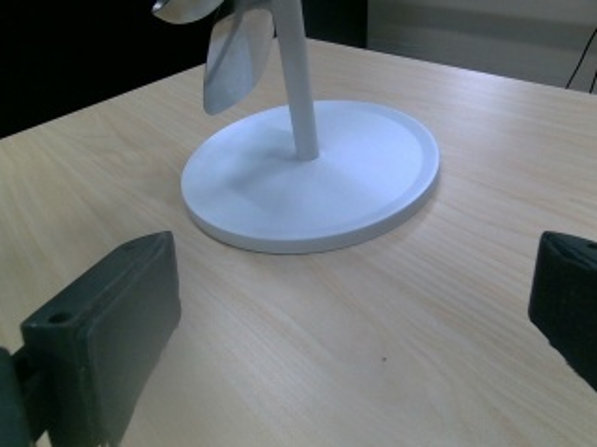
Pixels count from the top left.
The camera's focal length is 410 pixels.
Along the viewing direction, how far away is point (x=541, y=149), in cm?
31.4 cm

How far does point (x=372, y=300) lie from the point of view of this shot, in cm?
22.4 cm

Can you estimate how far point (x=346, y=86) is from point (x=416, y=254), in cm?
28.5 cm

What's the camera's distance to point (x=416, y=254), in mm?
246 mm

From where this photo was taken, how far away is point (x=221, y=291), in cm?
24.7 cm

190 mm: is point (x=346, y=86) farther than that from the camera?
Yep

